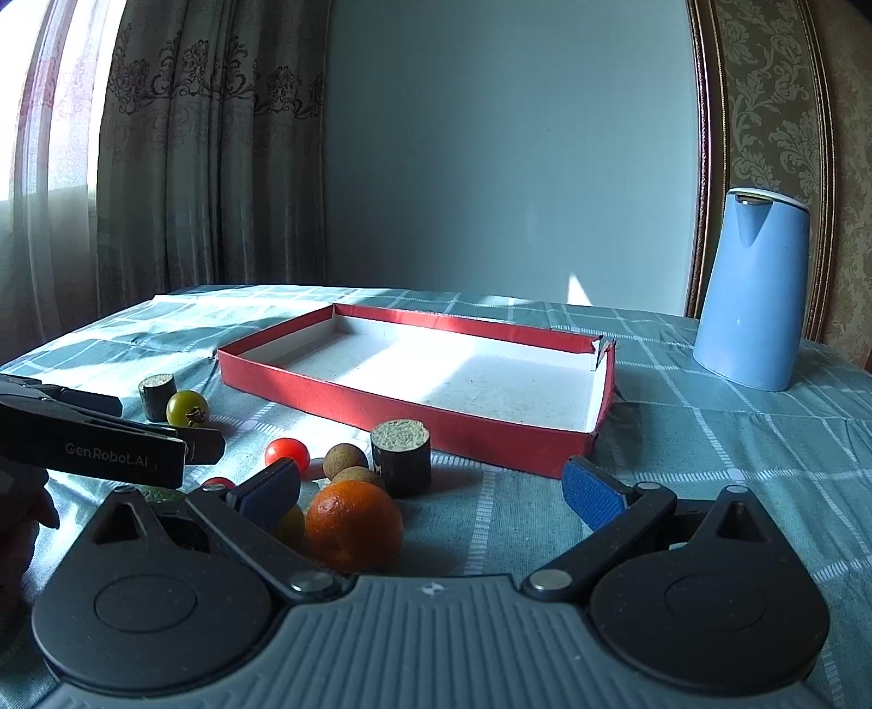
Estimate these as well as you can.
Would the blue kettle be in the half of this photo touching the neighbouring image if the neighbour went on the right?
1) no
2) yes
2
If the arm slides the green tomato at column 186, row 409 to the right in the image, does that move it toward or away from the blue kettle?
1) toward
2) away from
1
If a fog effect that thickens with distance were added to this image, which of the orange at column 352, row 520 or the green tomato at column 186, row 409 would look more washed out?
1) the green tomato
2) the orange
1
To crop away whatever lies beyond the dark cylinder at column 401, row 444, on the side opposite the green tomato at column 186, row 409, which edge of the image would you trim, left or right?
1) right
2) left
1
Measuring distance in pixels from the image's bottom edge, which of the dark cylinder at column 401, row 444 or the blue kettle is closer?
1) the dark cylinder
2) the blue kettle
1
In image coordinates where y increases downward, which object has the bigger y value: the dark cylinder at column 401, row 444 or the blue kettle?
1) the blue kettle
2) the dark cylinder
2
